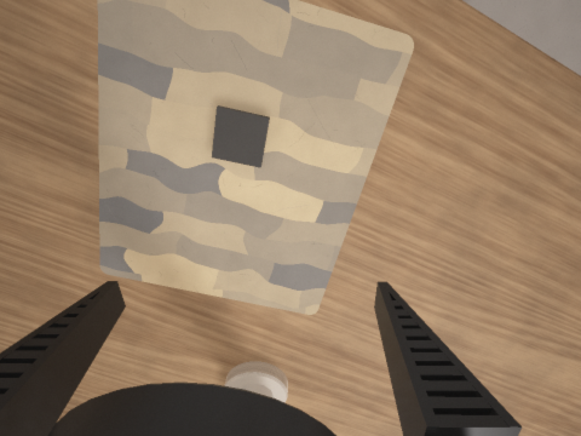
<question>Let me know the depth of the tile @ column 240, row 136. No need to be exact.</question>
<answer>32 centimeters</answer>
<question>Let me know the depth of pixel column 18, row 135. No need to be exact.</question>
<answer>33 centimeters</answer>
<question>Let me know the depth of pixel column 170, row 302. No need to be exact.</question>
<answer>42 centimeters</answer>
